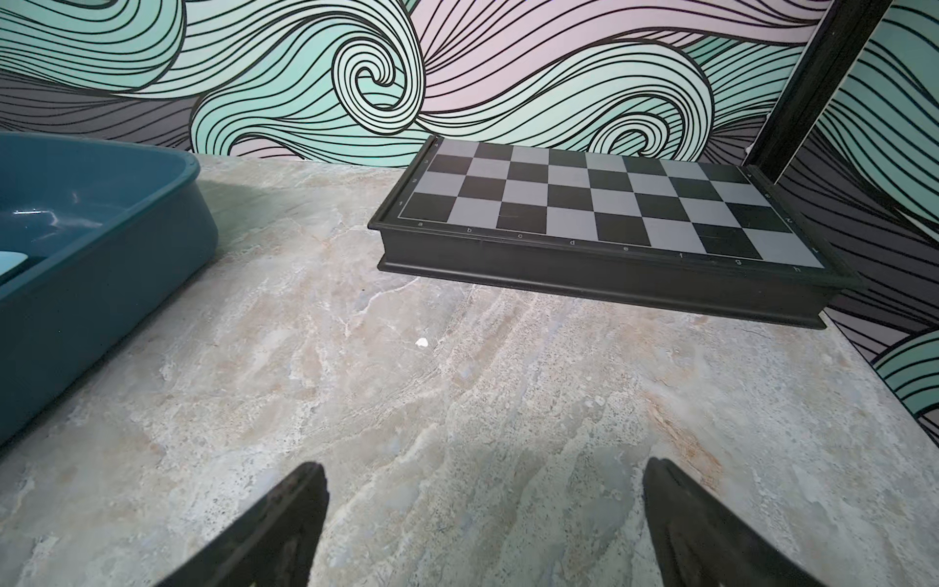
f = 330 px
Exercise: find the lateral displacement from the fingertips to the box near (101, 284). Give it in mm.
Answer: 221mm to the left
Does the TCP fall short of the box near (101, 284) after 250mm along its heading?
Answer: no
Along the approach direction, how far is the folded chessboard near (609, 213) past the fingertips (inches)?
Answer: roughly 8.5in
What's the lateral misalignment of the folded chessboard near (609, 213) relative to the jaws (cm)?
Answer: 11.0cm to the right
